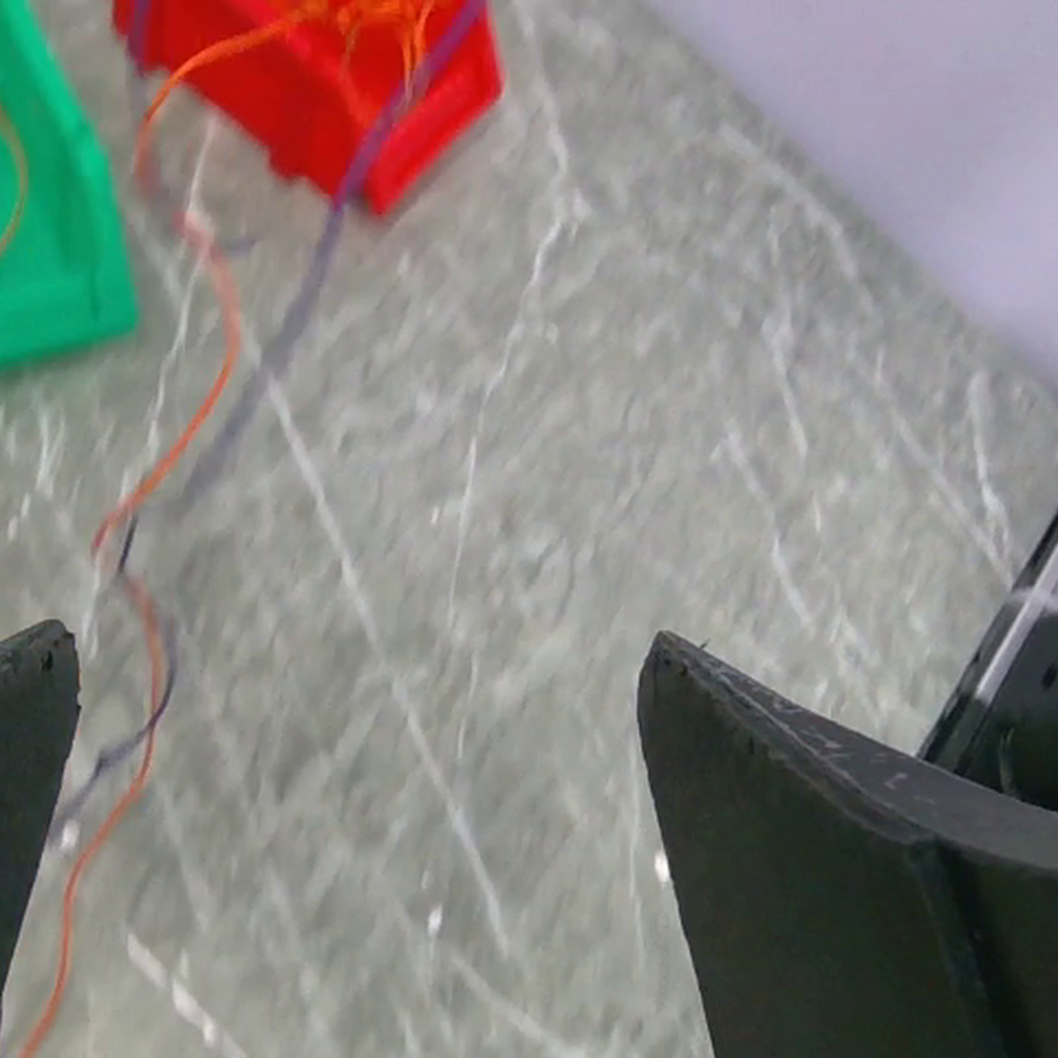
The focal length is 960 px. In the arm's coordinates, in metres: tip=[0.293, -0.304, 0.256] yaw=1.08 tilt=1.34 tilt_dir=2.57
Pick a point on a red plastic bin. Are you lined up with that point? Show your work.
Red plastic bin: at (305, 93)
Going straight down, the gripper lands at: (188, 838)
Offset right in the image ~ 0.012 m
Offset up in the image ~ 0.318 m
Image right, in the arm's axes = (cos(yaw), sin(yaw)) = (cos(1.08), sin(1.08)) = (0.471, 0.882)
Image up, in the arm's axes = (-sin(yaw), cos(yaw)) = (-0.882, 0.471)
Move = offset right * image right + offset up * image up = 0.012 * (0.471, 0.882) + 0.318 * (-0.882, 0.471) = (-0.275, 0.160) m
Goal = tip + move = (0.293, -0.304) + (-0.275, 0.160) = (0.018, -0.144) m
Distance to move = sqrt((-0.275)**2 + 0.160**2) = 0.318 m
Lined up (within 0.02 m)? 0.318 >= 0.02, so no
